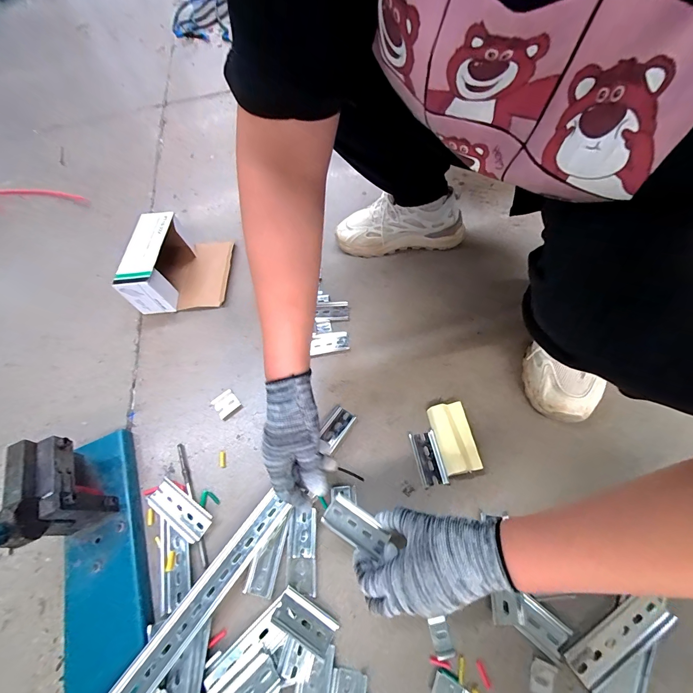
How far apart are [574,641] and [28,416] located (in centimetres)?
79.5

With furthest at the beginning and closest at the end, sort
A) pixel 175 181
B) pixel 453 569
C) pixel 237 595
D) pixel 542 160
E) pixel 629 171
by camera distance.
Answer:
pixel 175 181 → pixel 237 595 → pixel 453 569 → pixel 542 160 → pixel 629 171

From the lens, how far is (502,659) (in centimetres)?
32.7

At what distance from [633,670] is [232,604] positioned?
423 millimetres

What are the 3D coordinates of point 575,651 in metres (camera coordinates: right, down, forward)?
(0.239, 0.318, 0.327)

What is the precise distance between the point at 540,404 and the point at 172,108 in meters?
1.353

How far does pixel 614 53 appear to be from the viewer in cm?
13.6

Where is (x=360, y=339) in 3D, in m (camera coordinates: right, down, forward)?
(0.024, -0.012, 0.549)

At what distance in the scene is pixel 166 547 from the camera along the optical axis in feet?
1.291

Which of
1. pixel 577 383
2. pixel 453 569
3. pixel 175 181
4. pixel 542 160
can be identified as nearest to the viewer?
pixel 542 160

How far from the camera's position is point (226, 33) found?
1.385 meters

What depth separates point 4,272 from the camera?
2.809ft

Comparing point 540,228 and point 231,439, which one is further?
point 540,228

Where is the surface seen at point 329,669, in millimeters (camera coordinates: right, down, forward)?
(-18, 340, 330)

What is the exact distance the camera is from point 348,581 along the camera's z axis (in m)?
0.373

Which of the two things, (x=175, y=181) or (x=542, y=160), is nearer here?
(x=542, y=160)

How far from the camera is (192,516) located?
1.350 feet

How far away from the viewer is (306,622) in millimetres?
347

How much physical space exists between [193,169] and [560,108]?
36.12 inches

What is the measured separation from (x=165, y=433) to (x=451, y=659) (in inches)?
17.90

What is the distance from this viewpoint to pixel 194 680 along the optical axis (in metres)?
0.326

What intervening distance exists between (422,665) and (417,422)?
262 mm

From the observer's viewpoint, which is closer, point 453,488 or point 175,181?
point 453,488
